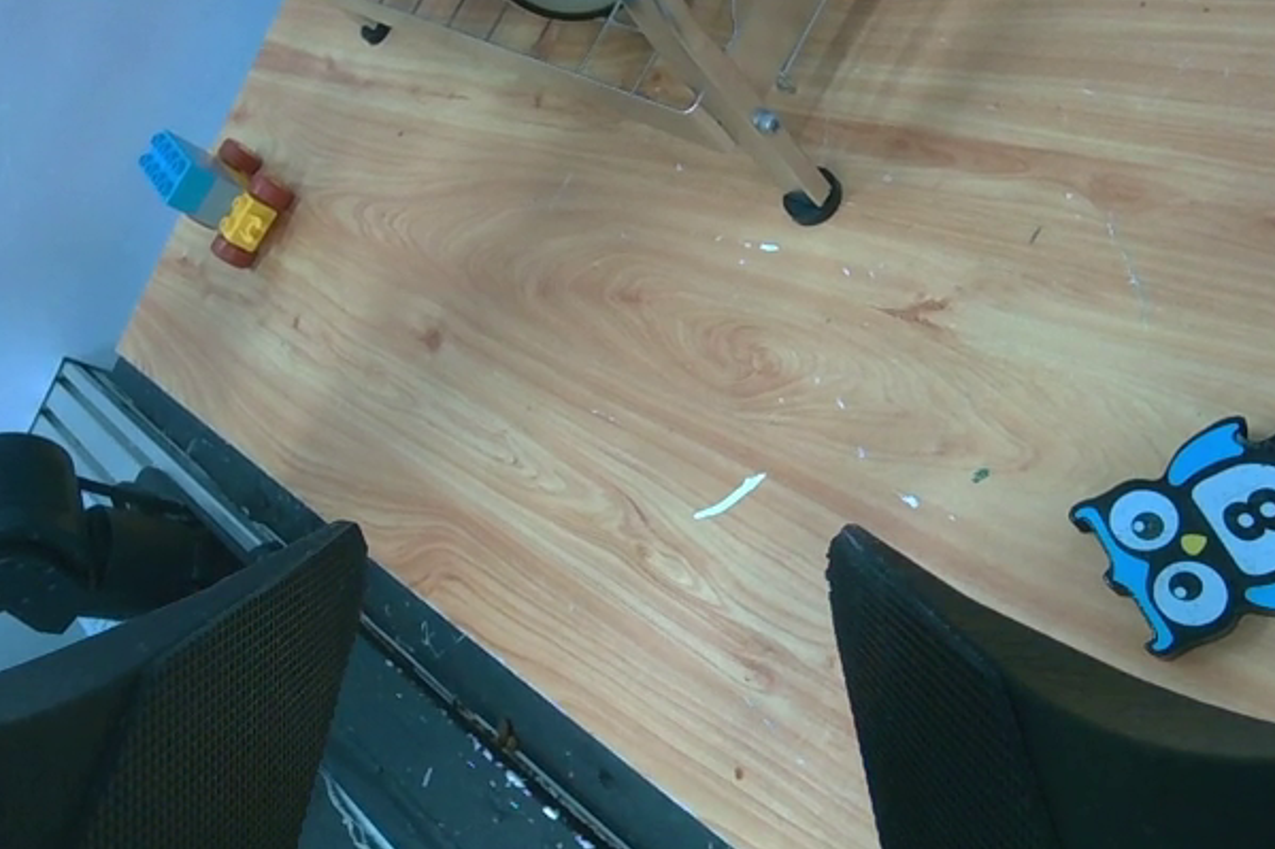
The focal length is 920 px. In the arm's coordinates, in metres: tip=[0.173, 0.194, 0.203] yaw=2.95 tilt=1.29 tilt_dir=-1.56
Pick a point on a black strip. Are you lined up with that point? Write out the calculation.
Black strip: at (628, 822)
Where the gripper would land, going straight down: (946, 659)
Error right in the image ≈ -0.127 m
Error up in the image ≈ -0.053 m
Image right, in the arm's axes = (cos(yaw), sin(yaw)) = (cos(2.95), sin(2.95)) = (-0.982, 0.190)
Image up, in the arm's axes = (-sin(yaw), cos(yaw)) = (-0.190, -0.982)
Move = error right · image right + error up · image up = -0.127 · (-0.982, 0.190) + (-0.053) · (-0.190, -0.982) = (0.135, 0.028) m
Goal = tip + move = (0.173, 0.194) + (0.135, 0.028) = (0.308, 0.222) m
Distance to move = √(0.135² + 0.028²) = 0.138 m
Lined up (within 0.02 m)? 0.138 ≥ 0.02, so no
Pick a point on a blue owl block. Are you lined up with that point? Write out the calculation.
Blue owl block: at (1231, 535)
Where the gripper would land, going straight down: (946, 659)
Error right in the image ≈ 0.087 m
Error up in the image ≈ 0.025 m
Image right, in the arm's axes = (cos(yaw), sin(yaw)) = (cos(2.95), sin(2.95)) = (-0.982, 0.190)
Image up, in the arm's axes = (-sin(yaw), cos(yaw)) = (-0.190, -0.982)
Move = error right · image right + error up · image up = 0.087 · (-0.982, 0.190) + 0.025 · (-0.190, -0.982) = (-0.090, -0.008) m
Goal = tip + move = (0.173, 0.194) + (-0.090, -0.008) = (0.083, 0.186) m
Distance to move = √((-0.090)² + (-0.008)²) = 0.090 m
Lined up (within 0.02 m)? 0.090 ≥ 0.02, so no
